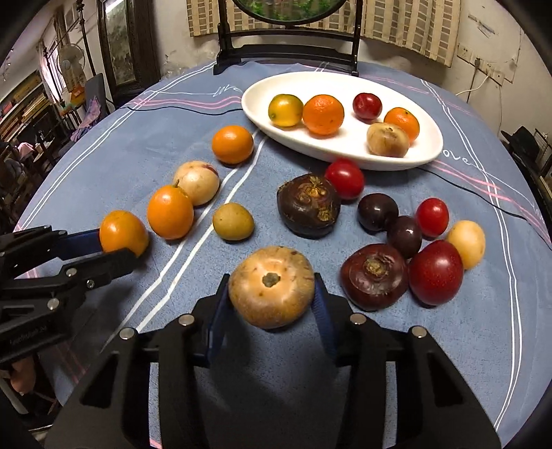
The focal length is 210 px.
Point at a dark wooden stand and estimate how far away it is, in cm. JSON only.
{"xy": [286, 52], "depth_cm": 40.4}
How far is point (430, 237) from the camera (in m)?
0.139
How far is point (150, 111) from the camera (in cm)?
29.1
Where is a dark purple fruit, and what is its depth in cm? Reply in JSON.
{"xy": [308, 206], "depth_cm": 13.4}
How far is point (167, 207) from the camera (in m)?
0.128
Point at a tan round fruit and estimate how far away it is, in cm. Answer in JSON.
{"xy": [272, 287], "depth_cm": 9.7}
